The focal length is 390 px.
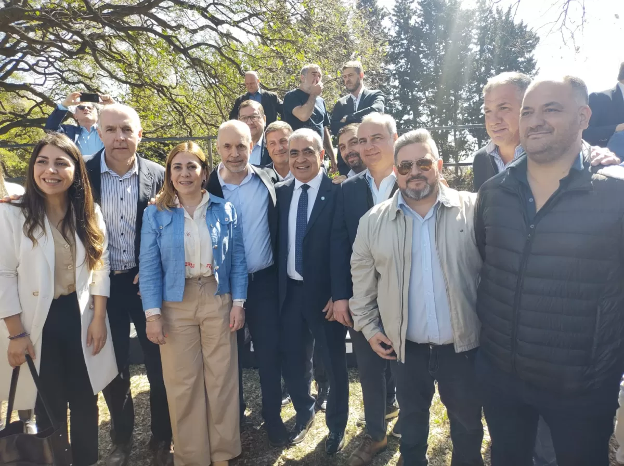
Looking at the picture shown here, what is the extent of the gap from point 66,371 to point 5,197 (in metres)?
1.16

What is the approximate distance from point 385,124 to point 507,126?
88cm

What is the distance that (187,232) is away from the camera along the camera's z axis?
103 inches

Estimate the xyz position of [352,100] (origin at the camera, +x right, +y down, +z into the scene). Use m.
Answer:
(0.54, -1.78, 5.27)

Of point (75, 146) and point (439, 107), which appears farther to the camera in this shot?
point (439, 107)

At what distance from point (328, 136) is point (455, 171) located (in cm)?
749

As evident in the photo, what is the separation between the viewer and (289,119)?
197 inches

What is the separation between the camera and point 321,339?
2920 millimetres

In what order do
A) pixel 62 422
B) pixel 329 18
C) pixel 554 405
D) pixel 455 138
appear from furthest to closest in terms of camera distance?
pixel 455 138 > pixel 329 18 > pixel 62 422 > pixel 554 405

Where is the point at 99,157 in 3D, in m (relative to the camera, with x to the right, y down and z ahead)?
(-1.55, -0.55, 2.84)

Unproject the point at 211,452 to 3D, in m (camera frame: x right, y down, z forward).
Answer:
(-0.70, 1.53, 2.74)

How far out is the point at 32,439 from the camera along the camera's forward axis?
197cm

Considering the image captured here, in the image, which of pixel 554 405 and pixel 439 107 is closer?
pixel 554 405

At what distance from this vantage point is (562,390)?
5.65 ft

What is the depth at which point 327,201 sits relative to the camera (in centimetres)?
290

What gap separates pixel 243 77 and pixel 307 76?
194 inches

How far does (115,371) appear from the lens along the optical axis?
2727 millimetres

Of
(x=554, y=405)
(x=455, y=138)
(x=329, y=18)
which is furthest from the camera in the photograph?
(x=455, y=138)

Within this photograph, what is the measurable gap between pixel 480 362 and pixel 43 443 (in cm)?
230

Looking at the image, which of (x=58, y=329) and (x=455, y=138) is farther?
(x=455, y=138)

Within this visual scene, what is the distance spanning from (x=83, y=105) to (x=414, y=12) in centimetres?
3156

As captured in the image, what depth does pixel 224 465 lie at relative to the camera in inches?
108

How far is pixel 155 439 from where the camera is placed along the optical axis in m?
2.95
